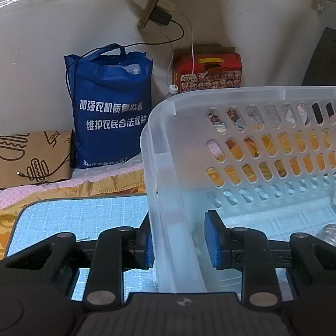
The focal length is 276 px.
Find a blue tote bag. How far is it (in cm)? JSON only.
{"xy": [110, 110], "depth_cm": 77.6}
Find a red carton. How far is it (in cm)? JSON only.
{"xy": [207, 71], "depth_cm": 95.6}
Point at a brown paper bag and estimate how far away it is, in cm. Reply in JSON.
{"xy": [29, 159], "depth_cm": 79.7}
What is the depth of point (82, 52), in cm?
79.4
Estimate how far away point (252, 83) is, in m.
1.127
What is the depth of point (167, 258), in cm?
10.5
